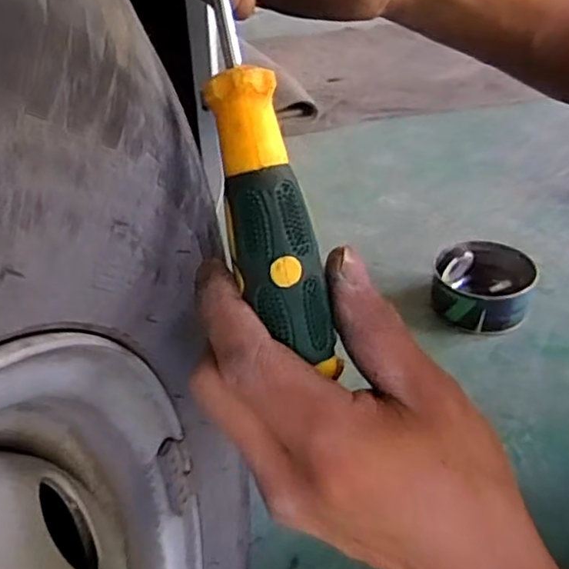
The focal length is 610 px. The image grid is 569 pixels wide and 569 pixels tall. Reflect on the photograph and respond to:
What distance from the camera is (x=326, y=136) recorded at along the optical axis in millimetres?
1435

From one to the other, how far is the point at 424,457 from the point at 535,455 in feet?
2.058

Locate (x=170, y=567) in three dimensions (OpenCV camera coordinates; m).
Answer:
(-0.066, 0.163, 0.353)

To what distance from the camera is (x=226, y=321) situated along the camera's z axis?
20.3 cm

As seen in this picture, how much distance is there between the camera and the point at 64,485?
0.779 feet

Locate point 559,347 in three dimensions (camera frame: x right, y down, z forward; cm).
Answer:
(39.9, 9.2, 89.3)

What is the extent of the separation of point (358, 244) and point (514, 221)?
0.307m

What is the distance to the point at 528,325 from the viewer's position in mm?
908

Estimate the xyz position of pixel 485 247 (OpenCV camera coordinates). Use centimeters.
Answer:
(32.3, -6.0, 98.2)

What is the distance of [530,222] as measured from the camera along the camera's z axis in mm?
1142

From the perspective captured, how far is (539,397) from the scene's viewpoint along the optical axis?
2.653 ft

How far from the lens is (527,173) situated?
1.288 metres

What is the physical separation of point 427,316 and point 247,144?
0.783 meters

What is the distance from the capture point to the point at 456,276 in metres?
0.992

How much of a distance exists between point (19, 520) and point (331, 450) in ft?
0.329

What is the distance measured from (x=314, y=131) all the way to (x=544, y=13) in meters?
1.194

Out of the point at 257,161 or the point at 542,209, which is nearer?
the point at 257,161

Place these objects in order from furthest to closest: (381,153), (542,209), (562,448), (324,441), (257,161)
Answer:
(381,153) > (542,209) > (562,448) > (257,161) > (324,441)

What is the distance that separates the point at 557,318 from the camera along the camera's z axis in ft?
3.058

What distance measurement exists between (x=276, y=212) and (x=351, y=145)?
1.253 meters

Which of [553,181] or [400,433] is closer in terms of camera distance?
[400,433]

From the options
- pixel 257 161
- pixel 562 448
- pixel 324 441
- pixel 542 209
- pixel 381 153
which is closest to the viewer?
pixel 324 441

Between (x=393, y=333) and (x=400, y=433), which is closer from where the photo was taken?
(x=400, y=433)
